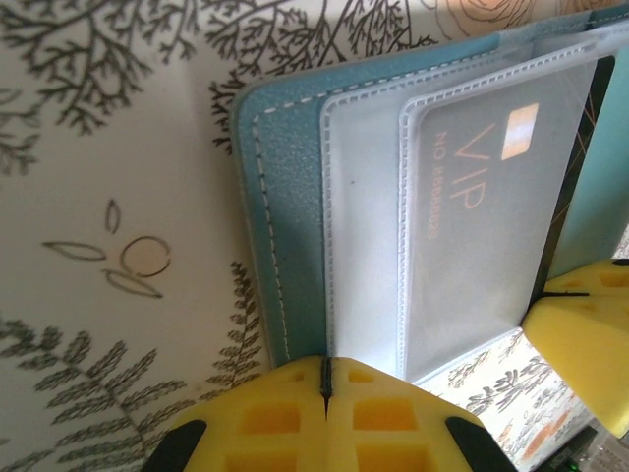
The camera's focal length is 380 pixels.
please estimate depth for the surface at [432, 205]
8.2 centimeters
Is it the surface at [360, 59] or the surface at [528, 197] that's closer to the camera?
the surface at [360, 59]
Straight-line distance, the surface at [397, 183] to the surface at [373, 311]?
3.1 centimeters
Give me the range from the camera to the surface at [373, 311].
8.9 centimeters
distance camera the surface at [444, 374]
14.6 centimeters
